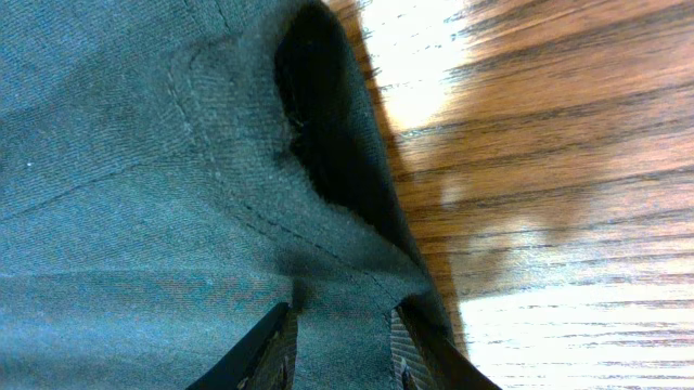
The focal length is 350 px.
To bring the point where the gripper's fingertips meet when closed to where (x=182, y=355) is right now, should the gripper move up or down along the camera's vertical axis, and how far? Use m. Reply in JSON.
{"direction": "down", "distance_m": 0.025}

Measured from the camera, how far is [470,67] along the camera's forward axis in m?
0.064

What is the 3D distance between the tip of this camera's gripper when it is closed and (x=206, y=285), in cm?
4.3

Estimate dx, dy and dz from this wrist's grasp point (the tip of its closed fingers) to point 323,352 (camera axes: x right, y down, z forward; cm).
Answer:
(-0.6, 1.4, 1.3)

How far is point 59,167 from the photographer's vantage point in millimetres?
97

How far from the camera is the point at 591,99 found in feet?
0.200

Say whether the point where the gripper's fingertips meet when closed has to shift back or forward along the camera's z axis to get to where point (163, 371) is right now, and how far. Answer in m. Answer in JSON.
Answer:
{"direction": "forward", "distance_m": 0.043}

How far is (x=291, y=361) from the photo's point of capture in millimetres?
94

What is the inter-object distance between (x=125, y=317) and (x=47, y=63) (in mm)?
86

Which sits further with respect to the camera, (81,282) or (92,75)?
(81,282)

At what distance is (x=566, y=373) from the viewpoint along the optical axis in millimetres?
94

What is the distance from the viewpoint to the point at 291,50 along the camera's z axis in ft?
0.226

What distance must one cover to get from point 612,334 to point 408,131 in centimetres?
7.0

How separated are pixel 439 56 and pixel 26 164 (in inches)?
4.59

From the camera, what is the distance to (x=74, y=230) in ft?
0.347

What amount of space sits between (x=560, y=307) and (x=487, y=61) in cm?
6.1

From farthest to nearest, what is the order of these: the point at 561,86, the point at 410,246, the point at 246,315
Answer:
the point at 246,315 > the point at 410,246 > the point at 561,86

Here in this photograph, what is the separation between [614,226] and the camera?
0.071 metres

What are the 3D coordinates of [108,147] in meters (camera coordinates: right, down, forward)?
(-0.060, -0.012, 0.089)

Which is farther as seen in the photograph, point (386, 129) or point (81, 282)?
point (81, 282)

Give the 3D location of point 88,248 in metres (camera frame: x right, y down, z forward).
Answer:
(-0.080, 0.017, 0.109)

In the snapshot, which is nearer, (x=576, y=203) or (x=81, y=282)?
(x=576, y=203)

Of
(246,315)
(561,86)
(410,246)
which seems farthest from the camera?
(246,315)

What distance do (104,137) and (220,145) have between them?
35 millimetres

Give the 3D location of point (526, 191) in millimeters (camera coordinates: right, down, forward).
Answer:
(38, 0, 72)

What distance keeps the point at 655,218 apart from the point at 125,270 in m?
0.138

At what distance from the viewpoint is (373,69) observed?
0.069 meters
